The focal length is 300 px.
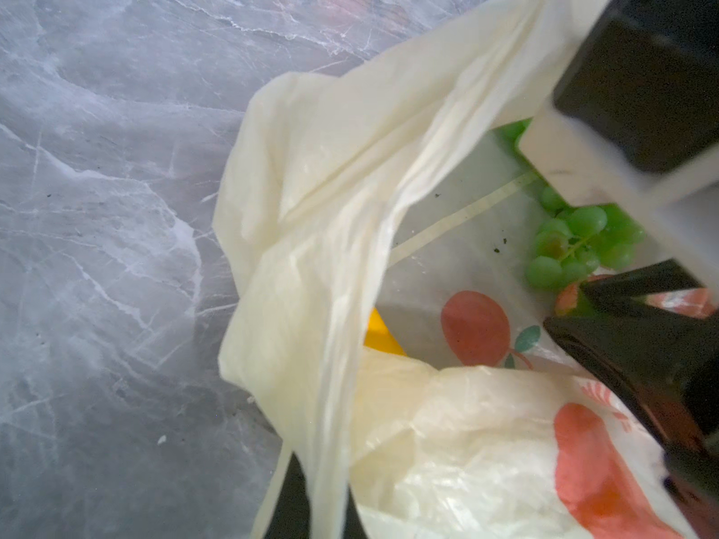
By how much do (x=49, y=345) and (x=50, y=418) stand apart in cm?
2.9

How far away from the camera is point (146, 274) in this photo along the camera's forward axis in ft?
0.46

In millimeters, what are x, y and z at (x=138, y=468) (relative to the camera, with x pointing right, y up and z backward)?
(-92, -78, -113)

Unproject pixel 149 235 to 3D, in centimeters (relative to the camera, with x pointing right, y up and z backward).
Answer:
(-11.1, 1.7, -14.6)

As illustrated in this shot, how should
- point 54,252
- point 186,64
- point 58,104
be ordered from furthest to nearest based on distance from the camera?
point 186,64 > point 58,104 > point 54,252

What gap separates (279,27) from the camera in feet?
0.77

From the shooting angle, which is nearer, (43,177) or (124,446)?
(124,446)

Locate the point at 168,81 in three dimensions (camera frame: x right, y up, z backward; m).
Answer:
(-0.125, 0.116, -0.183)

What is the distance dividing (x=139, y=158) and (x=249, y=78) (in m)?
0.09

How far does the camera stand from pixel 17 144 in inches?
5.47

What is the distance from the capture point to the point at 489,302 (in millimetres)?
203

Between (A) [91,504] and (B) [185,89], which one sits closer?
(A) [91,504]

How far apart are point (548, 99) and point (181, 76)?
0.21 meters

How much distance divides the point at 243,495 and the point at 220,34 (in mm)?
273

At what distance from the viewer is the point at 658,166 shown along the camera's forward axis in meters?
0.07

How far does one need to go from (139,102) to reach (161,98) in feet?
0.04

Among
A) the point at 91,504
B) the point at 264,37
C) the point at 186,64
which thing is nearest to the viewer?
the point at 91,504

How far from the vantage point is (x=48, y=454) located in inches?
4.11

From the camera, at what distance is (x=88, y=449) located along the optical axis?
10.9 centimetres

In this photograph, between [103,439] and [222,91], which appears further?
[222,91]

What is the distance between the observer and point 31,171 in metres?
0.14

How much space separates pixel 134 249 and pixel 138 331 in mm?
41

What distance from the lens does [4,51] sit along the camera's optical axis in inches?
6.05
